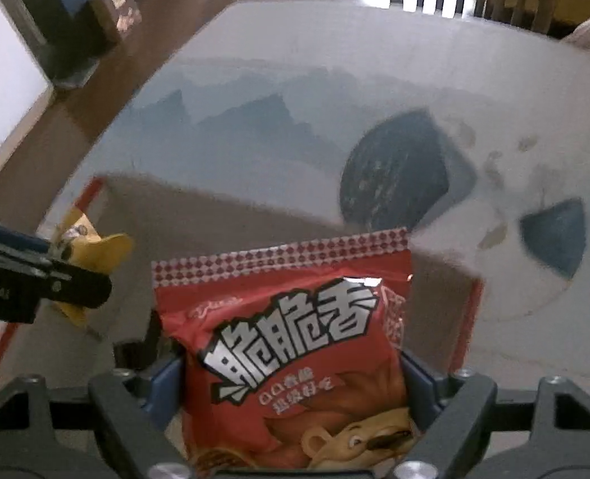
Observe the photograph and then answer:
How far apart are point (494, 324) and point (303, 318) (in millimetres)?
239

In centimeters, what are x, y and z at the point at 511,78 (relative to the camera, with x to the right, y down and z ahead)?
(26.3, -19.9, 43.5)

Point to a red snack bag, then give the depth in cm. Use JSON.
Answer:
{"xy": [298, 357], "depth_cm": 11.7}

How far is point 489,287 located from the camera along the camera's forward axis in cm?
31.5

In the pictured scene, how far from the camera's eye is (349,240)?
143mm

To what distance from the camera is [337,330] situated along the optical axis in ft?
0.392

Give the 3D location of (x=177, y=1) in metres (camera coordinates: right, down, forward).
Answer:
(-0.743, -1.526, 2.286)

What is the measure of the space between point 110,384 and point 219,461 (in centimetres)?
4.3

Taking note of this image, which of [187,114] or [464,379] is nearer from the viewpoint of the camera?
[464,379]

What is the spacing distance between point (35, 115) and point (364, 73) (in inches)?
78.71

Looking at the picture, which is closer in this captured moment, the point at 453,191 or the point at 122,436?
the point at 122,436

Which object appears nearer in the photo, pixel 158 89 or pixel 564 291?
pixel 564 291

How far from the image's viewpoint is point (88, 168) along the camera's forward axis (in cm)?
45.5

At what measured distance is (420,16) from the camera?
521 millimetres

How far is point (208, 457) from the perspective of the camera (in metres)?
0.107

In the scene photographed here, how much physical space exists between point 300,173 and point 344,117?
88 millimetres

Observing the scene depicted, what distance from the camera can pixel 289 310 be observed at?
4.86 inches

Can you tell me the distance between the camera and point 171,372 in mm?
109
